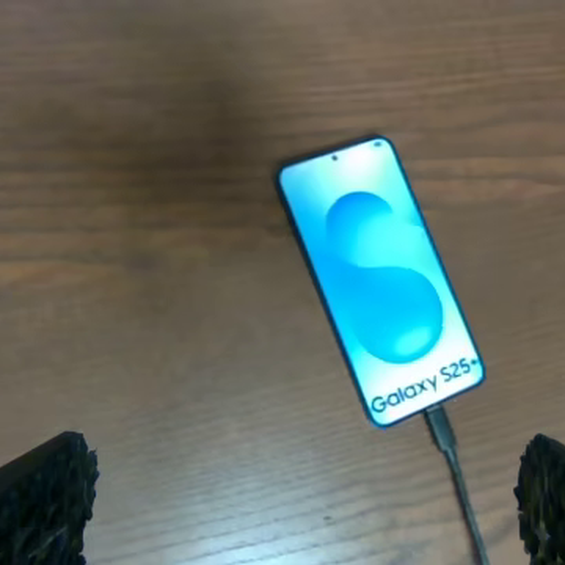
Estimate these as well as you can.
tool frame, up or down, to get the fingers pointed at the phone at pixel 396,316 down
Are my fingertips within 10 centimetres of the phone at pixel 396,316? no
